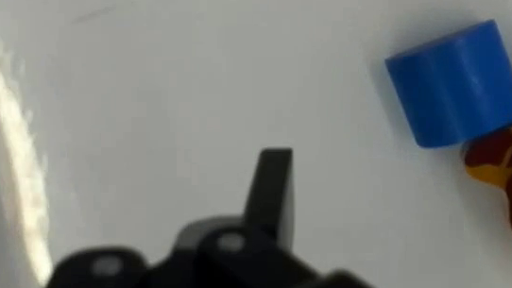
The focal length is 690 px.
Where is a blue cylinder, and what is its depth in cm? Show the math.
Position in the image: (453, 74)
Opposite edges: (403, 108), (511, 67)
Size in the image = sqrt((511 - 403)**2 + (108 - 67)**2) = 116 px
Physical size ~ 3.4 cm
Distance from the camera = focal length * physical size / size in the image = 690 * 3.4 / 116 = 20.2 cm
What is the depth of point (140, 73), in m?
0.22
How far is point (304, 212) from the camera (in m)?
0.23
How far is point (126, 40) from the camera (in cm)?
22.1
